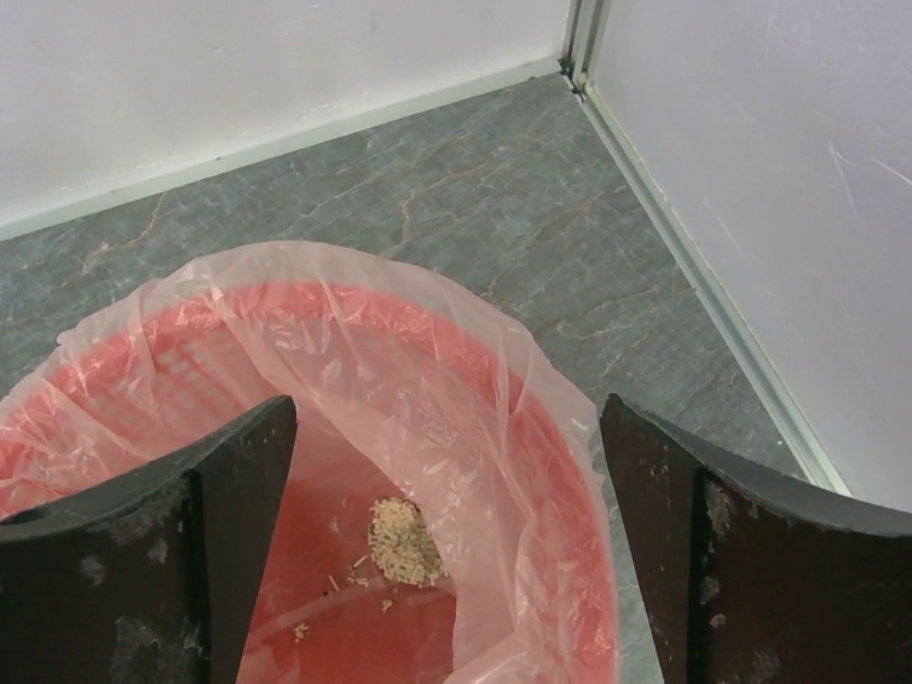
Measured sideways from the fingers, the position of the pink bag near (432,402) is 0.7 centimetres left.
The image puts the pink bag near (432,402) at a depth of 25.7 centimetres.
